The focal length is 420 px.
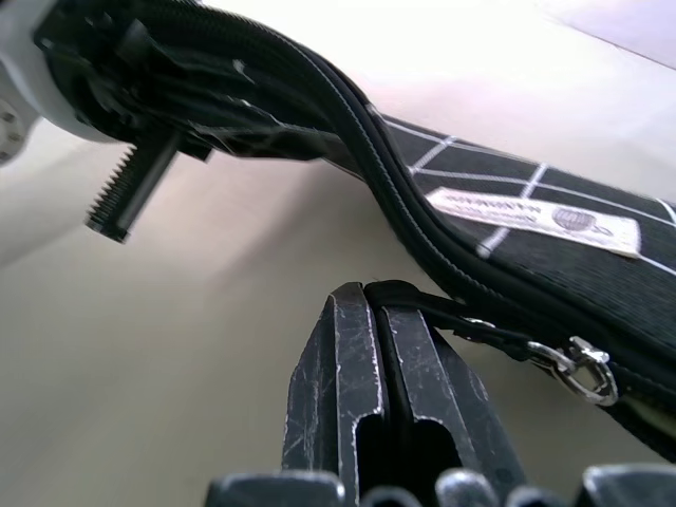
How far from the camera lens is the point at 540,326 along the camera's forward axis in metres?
0.080

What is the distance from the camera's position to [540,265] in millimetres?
84

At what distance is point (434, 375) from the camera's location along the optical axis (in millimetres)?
64

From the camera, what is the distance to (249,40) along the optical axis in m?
0.103

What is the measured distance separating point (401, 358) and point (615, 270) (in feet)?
0.198

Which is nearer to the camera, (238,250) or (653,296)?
(653,296)

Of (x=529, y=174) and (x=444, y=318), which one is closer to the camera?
(x=444, y=318)

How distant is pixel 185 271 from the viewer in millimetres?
178

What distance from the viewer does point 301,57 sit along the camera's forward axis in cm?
9.8

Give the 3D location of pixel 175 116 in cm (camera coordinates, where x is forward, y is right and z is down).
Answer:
(13.4, -5.1, -4.4)

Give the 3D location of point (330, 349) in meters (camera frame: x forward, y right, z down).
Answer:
(0.068, 0.000, 0.016)

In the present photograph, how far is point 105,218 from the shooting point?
0.446 feet

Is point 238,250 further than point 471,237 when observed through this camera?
Yes

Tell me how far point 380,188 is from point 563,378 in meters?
0.052

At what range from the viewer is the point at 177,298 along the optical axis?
0.563 ft

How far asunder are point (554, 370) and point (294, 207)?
0.419ft

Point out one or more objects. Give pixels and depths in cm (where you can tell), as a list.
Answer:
- little metal ring [581, 370]
- black zipper pull strap [444, 308]: 8.4 cm
